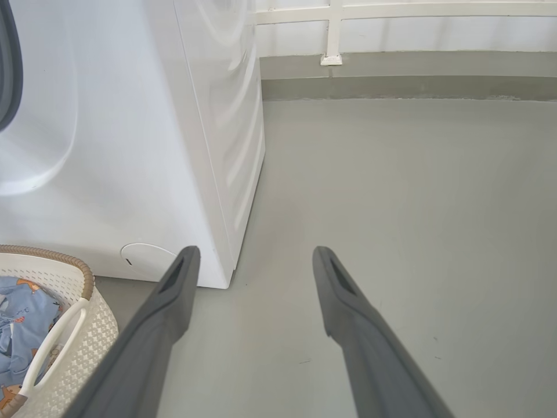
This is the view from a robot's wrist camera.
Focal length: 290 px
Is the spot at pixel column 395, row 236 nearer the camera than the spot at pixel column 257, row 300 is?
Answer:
nope
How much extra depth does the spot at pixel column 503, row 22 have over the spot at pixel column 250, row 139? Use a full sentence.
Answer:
Seen from the camera, the spot at pixel column 503, row 22 lies further off than the spot at pixel column 250, row 139 by about 449 mm.
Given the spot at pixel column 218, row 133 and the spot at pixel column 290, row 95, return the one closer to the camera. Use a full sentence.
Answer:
When the spot at pixel column 218, row 133 and the spot at pixel column 290, row 95 are compared by distance to the camera, the closer is the spot at pixel column 218, row 133.
